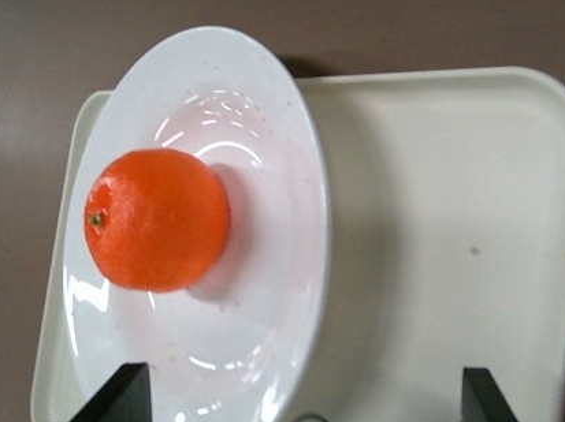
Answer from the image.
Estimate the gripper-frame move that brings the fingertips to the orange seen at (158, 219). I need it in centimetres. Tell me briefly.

Move 7.5 cm to the left, 3.5 cm up and 8.6 cm forward.

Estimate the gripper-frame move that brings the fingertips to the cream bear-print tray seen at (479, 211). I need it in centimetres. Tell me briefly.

Move 6.2 cm to the right, 4.6 cm up and 4.2 cm forward.

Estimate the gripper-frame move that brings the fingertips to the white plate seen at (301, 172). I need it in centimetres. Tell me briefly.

Move 0.8 cm to the left, 5.7 cm up and 7.5 cm forward.

